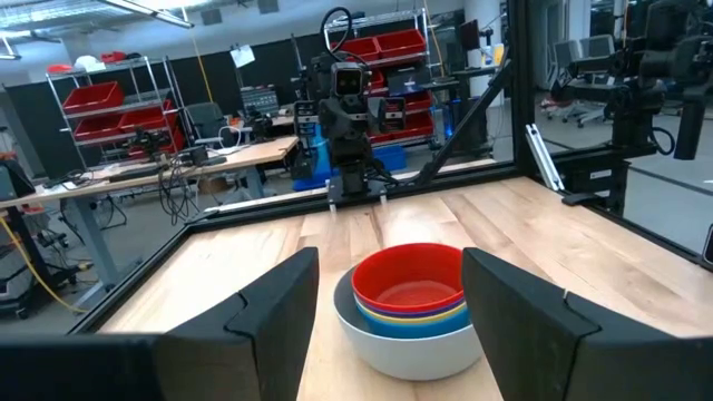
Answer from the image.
Prompt: what sideways move puts the gripper in line with the red bowl at 407,277, in inches? Leave out the unit. Use signs: + is right.
Response: 1.6

Prompt: need the TCP aimed at the blue bowl at 387,329, camera frame up or down?
Response: down

Prompt: Am I supposed to move up or down in my camera frame to point at the red bowl at 407,277?
Response: down

Prompt: How far ahead, along the approach direction, is the red bowl at 407,277 from the gripper fingers, in inches? Leave out the unit.
Response: 9.8

Prompt: How far should the end effector advance along its axis to be level with the blue bowl at 387,329, in inches? Leave out the unit.
Response: 5.8

